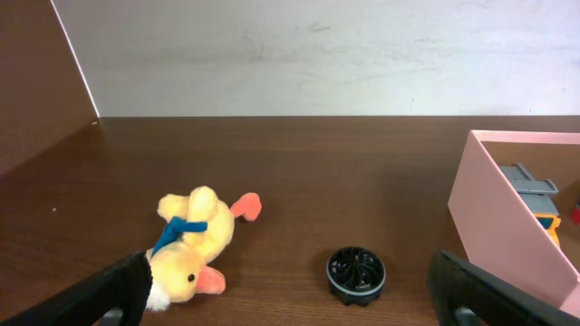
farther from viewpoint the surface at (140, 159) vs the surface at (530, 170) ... the surface at (140, 159)
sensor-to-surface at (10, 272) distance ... 0.312 m
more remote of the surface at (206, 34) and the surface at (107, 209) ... the surface at (206, 34)
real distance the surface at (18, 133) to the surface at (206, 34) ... 0.376 m
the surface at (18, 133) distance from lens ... 0.514 m
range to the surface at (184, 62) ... 0.597 m
